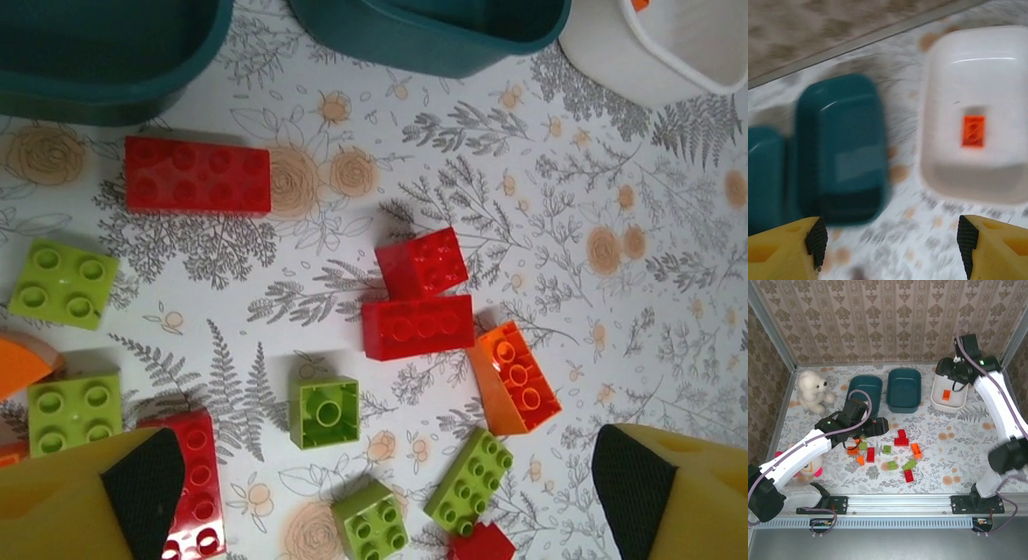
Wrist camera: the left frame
- Determine the axial distance between the fingertips and the loose legos seen at (x=418, y=325). Answer in cm.
- 15.0 cm
- Estimate how far the loose legos seen at (x=418, y=325) sits to the left or right of the gripper tips. Answer in cm.
- 2.1 cm to the right
